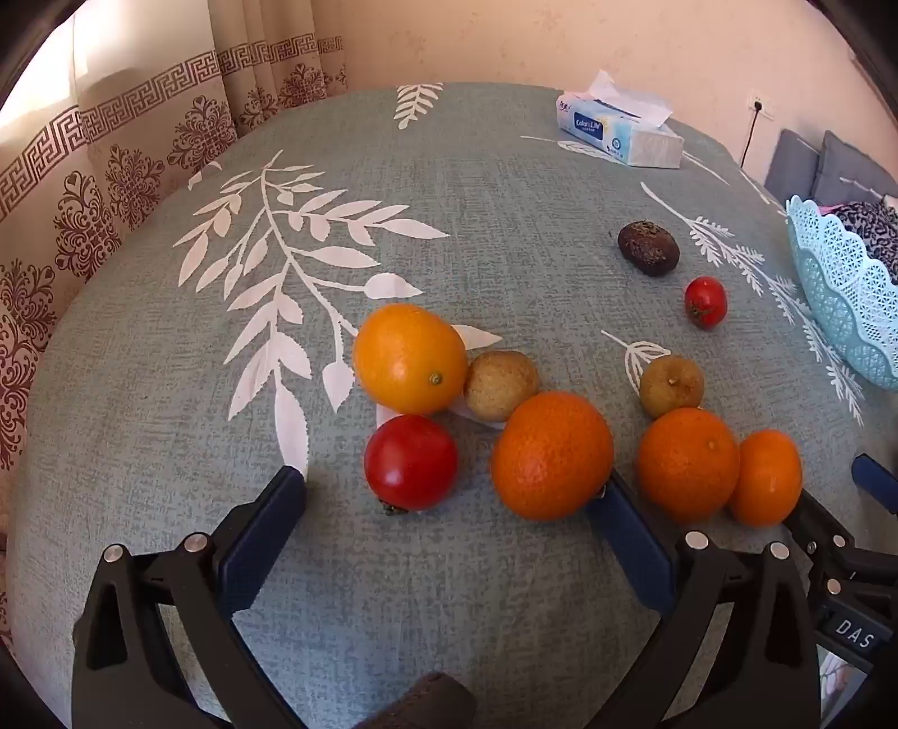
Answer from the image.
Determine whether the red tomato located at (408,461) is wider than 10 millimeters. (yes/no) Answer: yes
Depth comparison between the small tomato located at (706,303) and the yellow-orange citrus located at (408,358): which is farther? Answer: the small tomato
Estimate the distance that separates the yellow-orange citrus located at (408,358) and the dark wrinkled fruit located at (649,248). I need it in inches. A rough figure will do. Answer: 6 inches
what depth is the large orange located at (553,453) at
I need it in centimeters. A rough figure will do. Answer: 8 centimeters
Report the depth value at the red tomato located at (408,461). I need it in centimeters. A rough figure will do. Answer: 9 centimeters
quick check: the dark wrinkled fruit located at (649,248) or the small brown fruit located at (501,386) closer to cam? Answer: the small brown fruit
